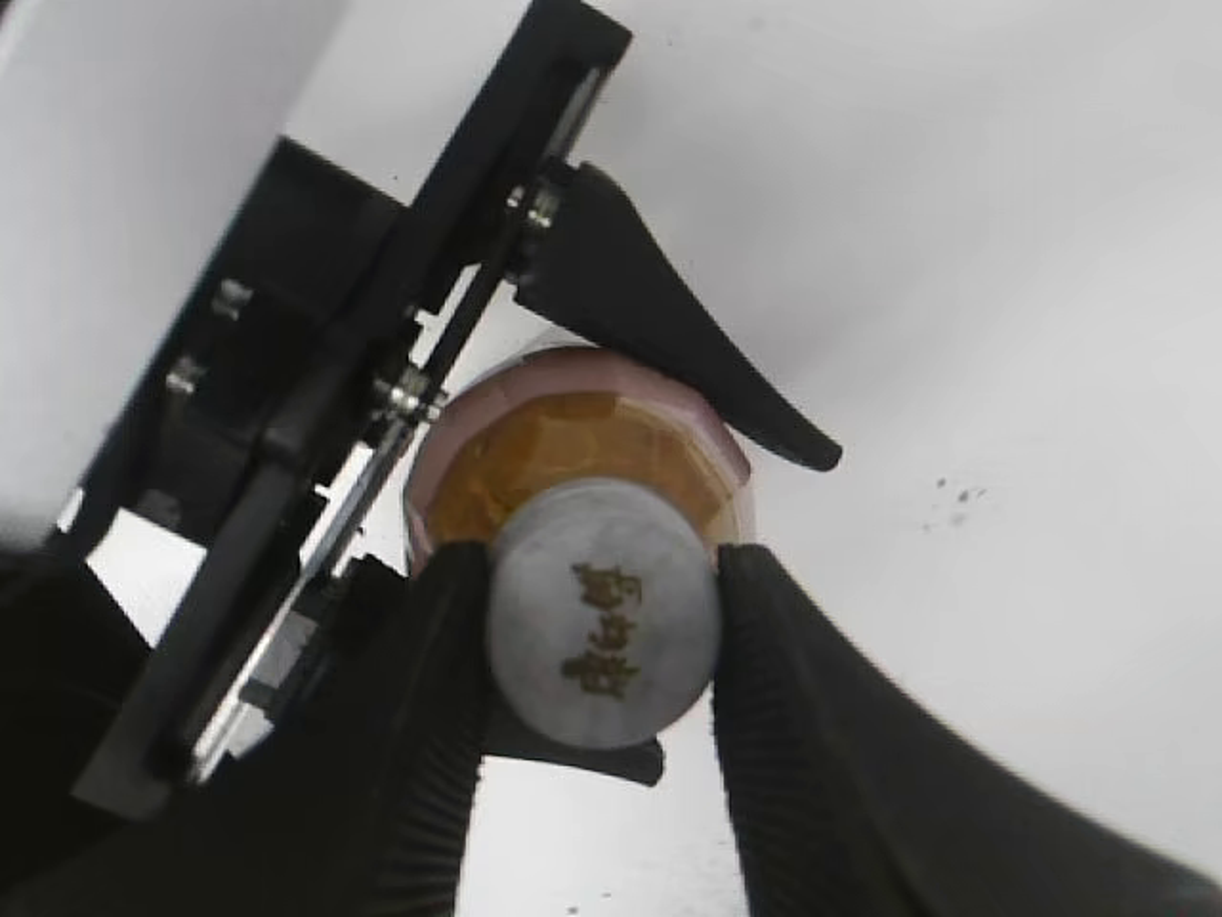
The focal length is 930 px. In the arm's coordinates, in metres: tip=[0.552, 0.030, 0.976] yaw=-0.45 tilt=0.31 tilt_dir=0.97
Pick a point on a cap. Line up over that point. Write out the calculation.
Cap: at (604, 642)
Going straight down, the gripper lands at: (606, 620)
Gap right in the picture ~ -0.002 m
Gap up in the picture ~ 0.004 m
Picture right, in the arm's axes = (cos(yaw), sin(yaw)) = (cos(-0.45), sin(-0.45)) = (0.900, -0.435)
Picture up, in the arm's axes = (-sin(yaw), cos(yaw)) = (0.435, 0.900)
Move = gap right * picture right + gap up * picture up = -0.002 * (0.900, -0.435) + 0.004 * (0.435, 0.900) = (0.000, 0.004) m
New position = tip + move = (0.552, 0.030) + (0.000, 0.004) = (0.552, 0.034) m
Length of the move = sqrt(0.000**2 + 0.004**2) = 0.004 m
Lined up before moving (within 0.02 m)? 0.004 < 0.02, so yes
